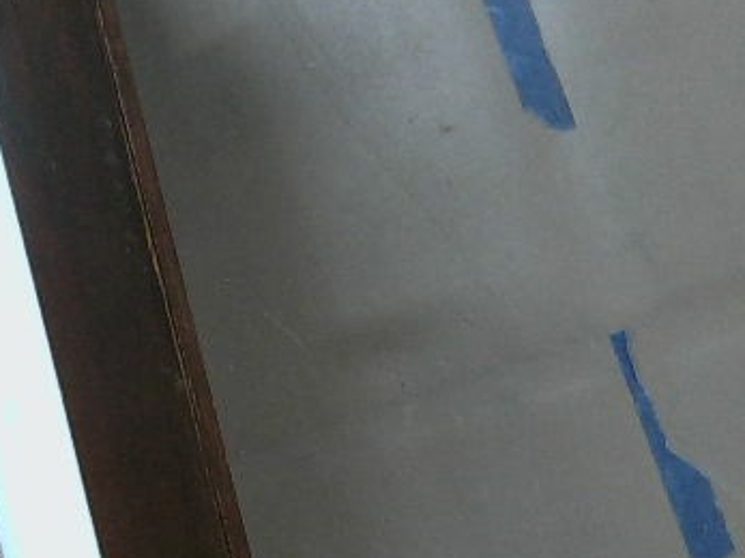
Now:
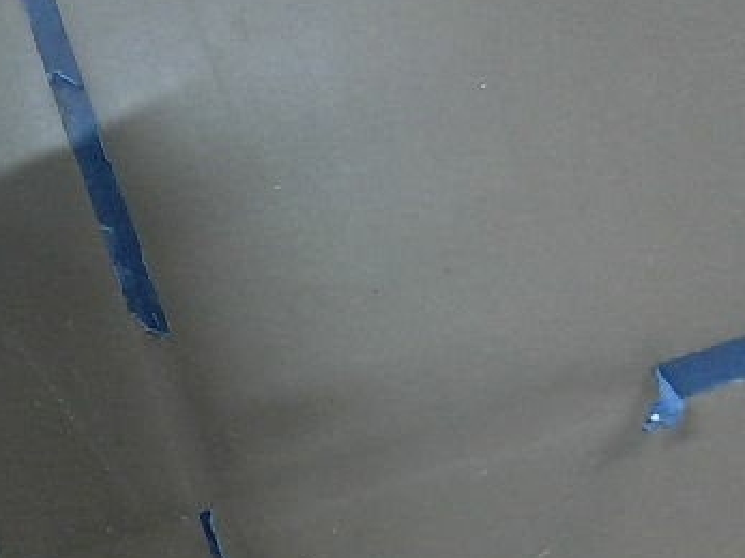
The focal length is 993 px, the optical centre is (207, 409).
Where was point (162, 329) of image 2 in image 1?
[566, 123]
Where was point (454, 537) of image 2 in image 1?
out of view
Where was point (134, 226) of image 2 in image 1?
[531, 3]
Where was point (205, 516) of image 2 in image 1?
[618, 338]
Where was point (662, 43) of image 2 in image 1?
out of view
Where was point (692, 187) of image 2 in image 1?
out of view
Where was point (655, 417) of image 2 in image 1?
out of view
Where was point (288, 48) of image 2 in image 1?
out of view
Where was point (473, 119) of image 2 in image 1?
out of view
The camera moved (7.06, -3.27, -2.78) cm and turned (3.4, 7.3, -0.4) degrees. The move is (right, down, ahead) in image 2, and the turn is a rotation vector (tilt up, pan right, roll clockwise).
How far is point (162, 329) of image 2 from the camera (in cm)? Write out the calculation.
Match in image 1: (566, 123)
Lens distortion: small
With the camera's turn undone = (566, 123) rotated by (-3.4, -7.3, 0.4) degrees = (426, 197)
Parallax in x = 426 − 162 = 264 px
Pixels from centre = 426 − 207 = 219 px
Depth = (focal length × move right − pixels from centre × move ahead) / parallax = (993 × 7.06 − 219 × (-2.78)) / 264 = (7010.58 − (-608.82)) / 264 = 7619.4 / 264 = 28.9 cm
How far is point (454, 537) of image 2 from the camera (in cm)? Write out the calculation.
Match in image 1: out of view, so can't triangulate
Estimated depth ≈ 26.3 cm
